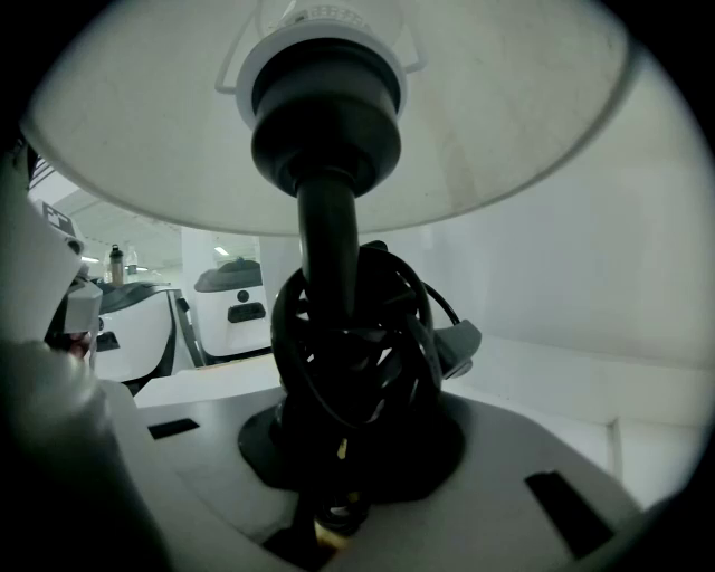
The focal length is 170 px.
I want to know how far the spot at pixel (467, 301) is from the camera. 21.2 cm from the camera.
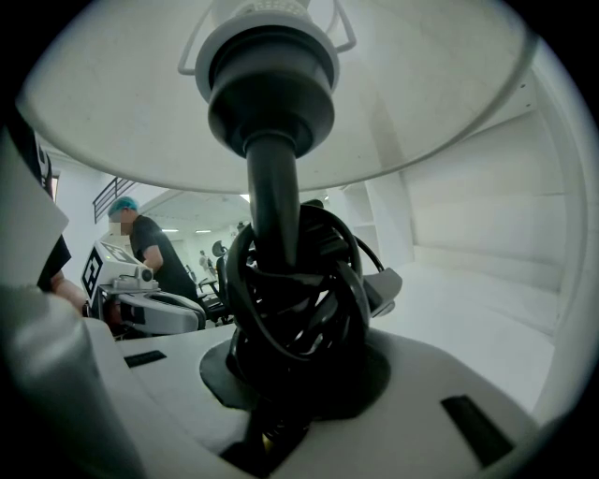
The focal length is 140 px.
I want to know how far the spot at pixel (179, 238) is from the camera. 367.5 cm from the camera.
